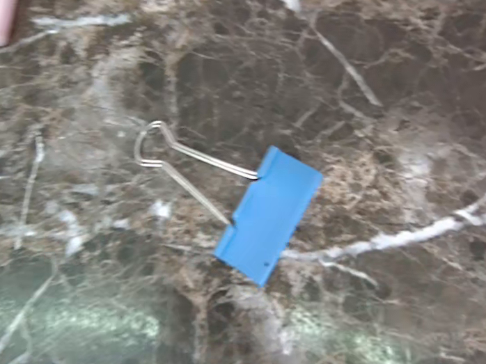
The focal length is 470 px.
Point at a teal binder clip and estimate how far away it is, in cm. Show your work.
Pixel: (283, 186)
Edge pixels: (135, 141), (294, 231)
Span in pixels = √((294 - 135)² + (231 - 141)²) = 183 px
Actual span ≈ 8.1 cm
Distance = focal length × actual span / span in pixels = 470 × 8.1 / 183 = 20.8 cm
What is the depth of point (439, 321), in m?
0.203
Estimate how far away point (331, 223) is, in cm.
21.0
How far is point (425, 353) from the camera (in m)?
0.202
